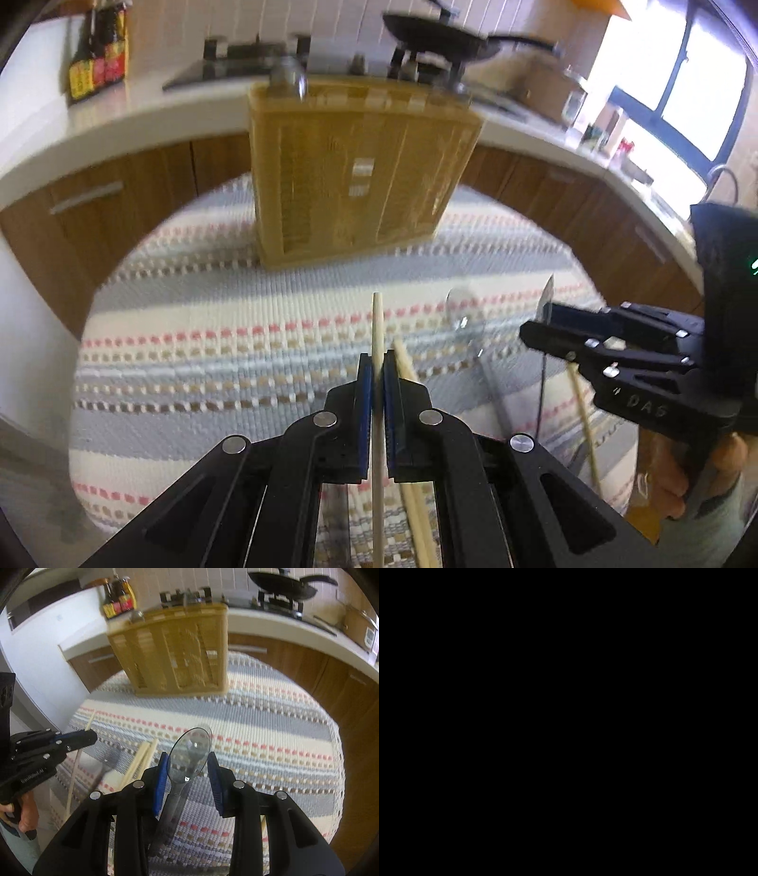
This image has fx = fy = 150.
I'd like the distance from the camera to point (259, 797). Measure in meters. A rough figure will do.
0.07
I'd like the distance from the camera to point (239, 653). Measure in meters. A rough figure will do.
0.32
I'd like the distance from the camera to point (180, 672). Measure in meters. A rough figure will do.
0.22
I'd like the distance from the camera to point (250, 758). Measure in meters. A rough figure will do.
0.18
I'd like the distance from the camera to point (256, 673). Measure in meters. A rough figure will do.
0.27
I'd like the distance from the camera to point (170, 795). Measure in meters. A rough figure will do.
0.17
